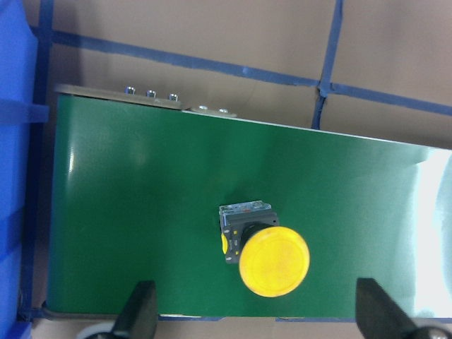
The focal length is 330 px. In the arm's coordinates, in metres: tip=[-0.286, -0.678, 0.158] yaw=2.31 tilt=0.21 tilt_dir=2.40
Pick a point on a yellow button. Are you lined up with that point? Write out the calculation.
Yellow button: pixel (273, 265)
Going straight down, the gripper lands at: (227, 247)
Gap right in the picture ~ 0.021 m
Gap up in the picture ~ -0.003 m
Picture right, in the arm's axes = (cos(yaw), sin(yaw)) = (cos(2.31), sin(2.31)) = (-0.674, 0.739)
Picture up, in the arm's axes = (-sin(yaw), cos(yaw)) = (-0.739, -0.674)
Move = gap right * picture right + gap up * picture up = 0.021 * (-0.674, 0.739) + (-0.003) * (-0.739, -0.674) = (-0.012, 0.018) m
New position = tip + move = (-0.286, -0.678) + (-0.012, 0.018) = (-0.298, -0.660) m
Distance to move = sqrt((-0.012)**2 + 0.018**2) = 0.022 m
Lined up (within 0.02 m)? 0.022 >= 0.02, so no
